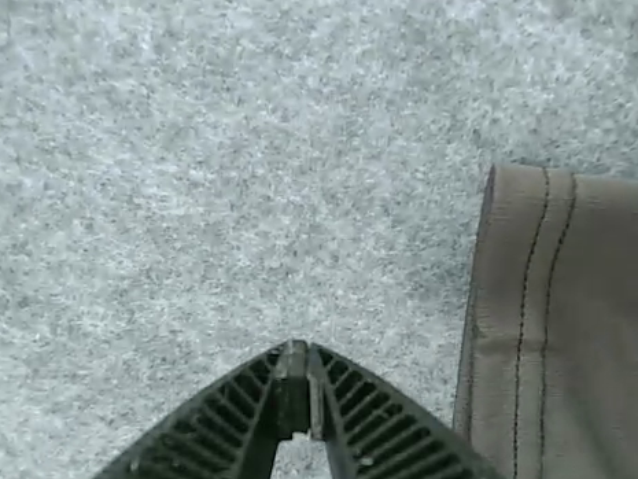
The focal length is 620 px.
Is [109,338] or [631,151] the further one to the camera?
[109,338]

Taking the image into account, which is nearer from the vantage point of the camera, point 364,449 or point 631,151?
point 364,449

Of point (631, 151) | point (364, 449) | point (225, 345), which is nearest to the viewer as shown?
point (364, 449)

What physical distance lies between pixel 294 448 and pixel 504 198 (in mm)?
91

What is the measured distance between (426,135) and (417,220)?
0.022 metres

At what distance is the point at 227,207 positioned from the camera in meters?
0.167

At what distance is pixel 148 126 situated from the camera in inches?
6.49

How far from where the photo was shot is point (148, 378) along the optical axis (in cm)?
17.9

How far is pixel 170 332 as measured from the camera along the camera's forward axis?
0.176 metres

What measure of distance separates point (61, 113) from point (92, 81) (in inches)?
0.48

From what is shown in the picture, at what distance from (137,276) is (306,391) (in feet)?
0.247

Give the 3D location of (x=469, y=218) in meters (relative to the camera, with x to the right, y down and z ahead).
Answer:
(0.039, -0.005, 0.160)

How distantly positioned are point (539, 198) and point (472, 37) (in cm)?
4.2

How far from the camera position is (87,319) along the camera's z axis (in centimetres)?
17.8

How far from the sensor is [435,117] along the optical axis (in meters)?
0.156

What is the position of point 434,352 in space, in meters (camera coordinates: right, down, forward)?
(0.031, 0.030, 0.168)

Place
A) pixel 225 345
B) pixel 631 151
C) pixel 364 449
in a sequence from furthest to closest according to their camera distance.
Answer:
pixel 225 345 → pixel 631 151 → pixel 364 449

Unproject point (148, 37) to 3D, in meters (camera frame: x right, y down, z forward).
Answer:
(-0.043, -0.051, 0.160)

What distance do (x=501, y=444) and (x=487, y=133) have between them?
8.1 centimetres

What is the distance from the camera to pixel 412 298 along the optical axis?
0.165m

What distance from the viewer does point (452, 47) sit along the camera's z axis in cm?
15.2

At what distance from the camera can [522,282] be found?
0.157 meters
